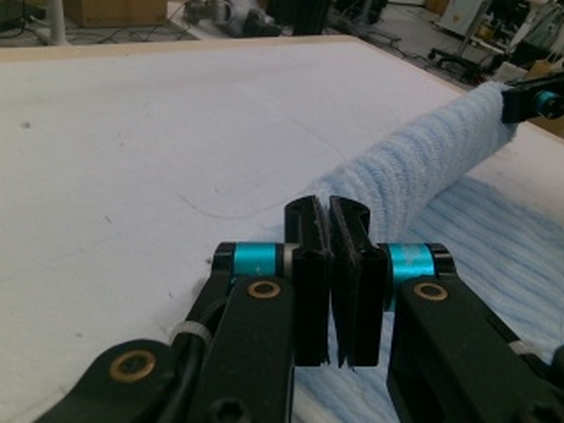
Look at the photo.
Q: Order point [478, 208] and the roll at [423, 159] by distance to the camera: which is closest?
(A) the roll at [423, 159]
(B) point [478, 208]
A: (A) the roll at [423, 159]
Q: Estimate, in the real 3D scene, the distance from the roll at [423, 159] to point [478, 208].
(A) 6.1 cm
(B) 25.0 cm
(C) 12.4 cm
A: (C) 12.4 cm
Q: Does point [258, 113] or point [293, 300] sit farther from the camera?
(A) point [293, 300]
(B) point [258, 113]
A: (B) point [258, 113]
Q: Estimate the distance between the camera and point [118, 76].
(A) 53.4 cm
(B) 32.3 cm
A: (B) 32.3 cm
Q: From where this photo was taken, how far away is point [37, 50]?
(A) 20.4 cm
(B) 32.4 cm
(C) 12.8 cm
(D) 51.6 cm
A: (B) 32.4 cm
Q: Find which of point [11, 133] and point [41, 97] lies farther from the camera.
(A) point [11, 133]
(B) point [41, 97]
A: (B) point [41, 97]
